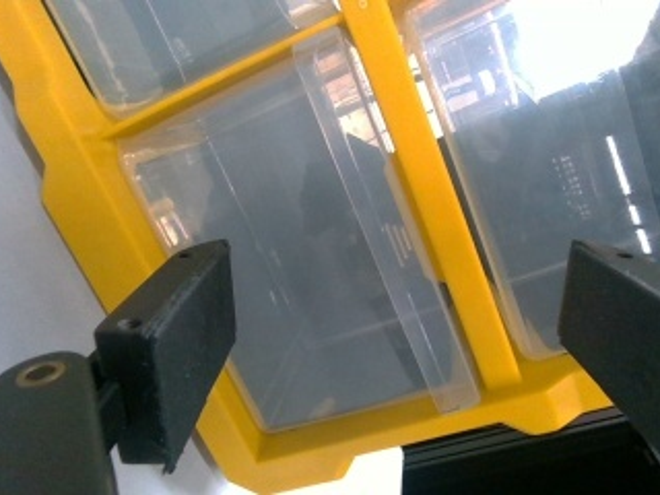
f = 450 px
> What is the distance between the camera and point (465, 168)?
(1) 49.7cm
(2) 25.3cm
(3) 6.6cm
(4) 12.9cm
(4) 12.9cm
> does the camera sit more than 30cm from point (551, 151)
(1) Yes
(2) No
(2) No
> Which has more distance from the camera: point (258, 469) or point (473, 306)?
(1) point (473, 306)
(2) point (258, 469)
(2) point (258, 469)
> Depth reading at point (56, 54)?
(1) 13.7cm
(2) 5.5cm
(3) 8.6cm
(1) 13.7cm
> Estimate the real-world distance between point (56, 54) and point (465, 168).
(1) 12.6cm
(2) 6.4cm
(1) 12.6cm
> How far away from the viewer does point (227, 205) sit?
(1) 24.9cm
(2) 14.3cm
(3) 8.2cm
(2) 14.3cm
